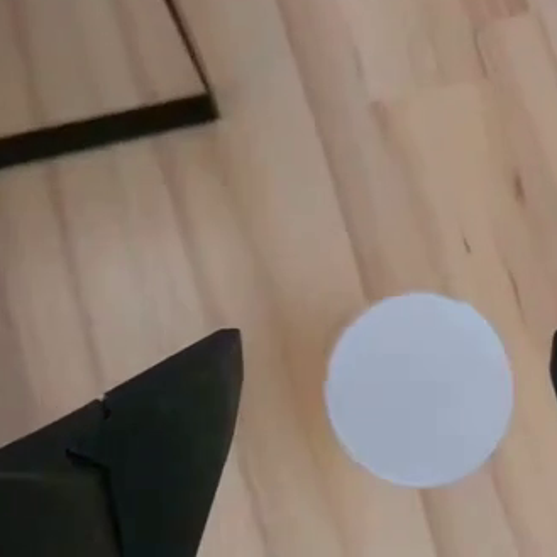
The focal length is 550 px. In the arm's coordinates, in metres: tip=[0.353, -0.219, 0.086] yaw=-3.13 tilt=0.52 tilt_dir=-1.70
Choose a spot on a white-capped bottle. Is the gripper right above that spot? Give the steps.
White-capped bottle: at (419, 390)
Spot straight below the gripper: (388, 348)
Error right in the picture ≈ 0.008 m
Error up in the picture ≈ -0.009 m
Picture right, in the arm's axes = (cos(yaw), sin(yaw)) = (cos(-3.13), sin(-3.13)) = (-1.000, -0.012)
Picture up, in the arm's axes = (-sin(yaw), cos(yaw)) = (0.012, -1.000)
Move = error right × picture right + error up × picture up = 0.008 × (-1.000, -0.012) + (-0.009) × (0.012, -1.000) = (-0.008, 0.009) m
Goal = tip + move = (0.353, -0.219) + (-0.008, 0.009) = (0.345, -0.210) m
Length of the move = √((-0.008)² + 0.009²) = 0.012 m
Lined up (within 0.02 m)? 0.012 < 0.02, so yes
